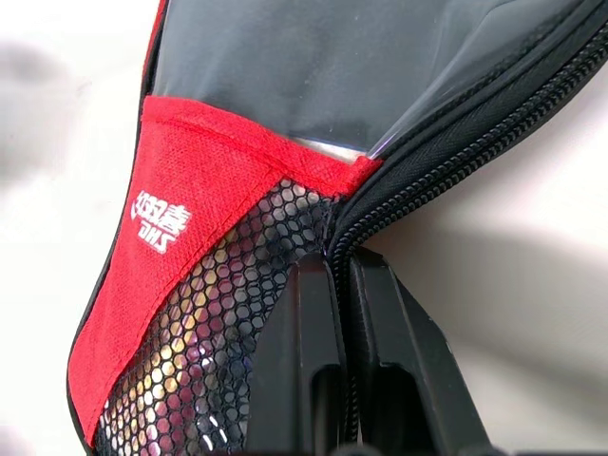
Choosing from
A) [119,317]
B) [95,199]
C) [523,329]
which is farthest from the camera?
[95,199]

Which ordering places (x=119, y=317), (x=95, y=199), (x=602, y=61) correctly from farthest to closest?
(x=95, y=199) > (x=119, y=317) > (x=602, y=61)

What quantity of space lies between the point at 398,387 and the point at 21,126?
0.270 m

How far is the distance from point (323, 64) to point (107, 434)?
0.135 meters

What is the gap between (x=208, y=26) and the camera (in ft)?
0.434

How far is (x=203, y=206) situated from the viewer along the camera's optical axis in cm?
11.0

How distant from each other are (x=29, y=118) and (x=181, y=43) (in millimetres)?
154

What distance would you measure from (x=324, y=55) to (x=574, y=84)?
0.220 ft

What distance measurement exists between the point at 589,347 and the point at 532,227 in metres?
0.031

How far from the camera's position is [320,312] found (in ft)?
0.222

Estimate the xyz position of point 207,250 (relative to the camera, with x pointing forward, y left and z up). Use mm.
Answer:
(107, 26, -6)

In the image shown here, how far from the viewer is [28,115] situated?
0.755 feet

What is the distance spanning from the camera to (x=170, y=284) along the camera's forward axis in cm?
11.1

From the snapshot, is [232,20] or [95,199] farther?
[95,199]

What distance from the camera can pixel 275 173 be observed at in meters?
0.103

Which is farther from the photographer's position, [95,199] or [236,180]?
[95,199]

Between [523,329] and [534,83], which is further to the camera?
[523,329]

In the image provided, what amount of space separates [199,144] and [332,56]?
1.91 inches

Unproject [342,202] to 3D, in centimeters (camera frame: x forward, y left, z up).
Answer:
(9.1, -1.1, 0.6)

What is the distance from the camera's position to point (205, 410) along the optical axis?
99 millimetres

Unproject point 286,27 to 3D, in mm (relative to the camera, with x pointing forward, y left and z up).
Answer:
(119, 4, 64)

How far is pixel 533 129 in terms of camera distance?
0.073 metres

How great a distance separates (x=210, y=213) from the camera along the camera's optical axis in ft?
0.356
